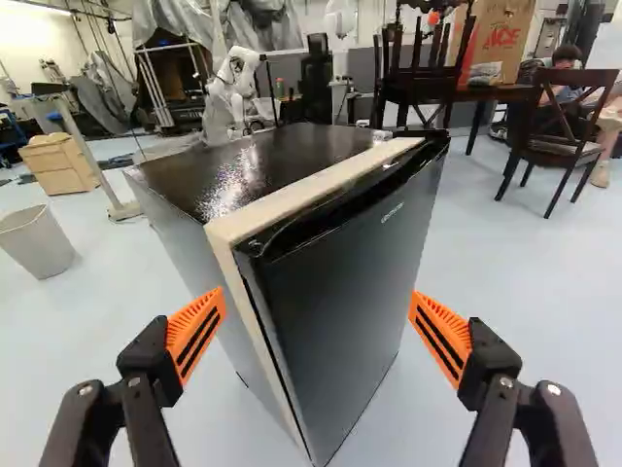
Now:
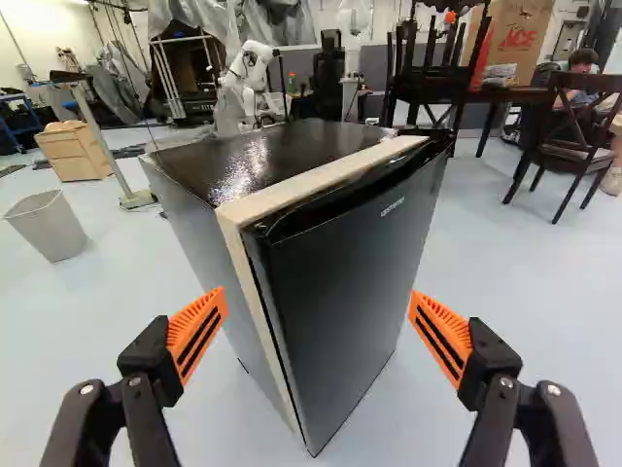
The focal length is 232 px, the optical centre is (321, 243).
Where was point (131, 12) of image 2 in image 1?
[115, 21]
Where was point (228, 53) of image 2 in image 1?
[215, 60]
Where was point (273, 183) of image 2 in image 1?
[266, 194]
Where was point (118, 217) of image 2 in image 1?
[106, 230]
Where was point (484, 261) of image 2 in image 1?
[480, 258]
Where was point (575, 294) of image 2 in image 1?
[572, 287]
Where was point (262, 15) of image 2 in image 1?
[248, 20]
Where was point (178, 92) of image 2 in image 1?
[165, 101]
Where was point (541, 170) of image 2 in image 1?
[531, 166]
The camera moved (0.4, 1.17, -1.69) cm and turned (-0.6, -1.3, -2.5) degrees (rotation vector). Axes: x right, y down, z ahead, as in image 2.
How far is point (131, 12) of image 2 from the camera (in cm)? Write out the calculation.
Match in image 1: (115, 21)
Lens distortion: too large to triangulate
Depth by eye ≈ 586.4 cm
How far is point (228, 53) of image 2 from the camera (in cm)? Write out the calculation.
Match in image 1: (215, 60)
Lens distortion: small
Corrected for the turn = (215, 60) rotated by (0.6, 1.3, 2.5) degrees = (229, 53)
Parallax in x = 229 − 228 = 1 px, too small to triangulate
Depth by eye ≈ 301.1 cm
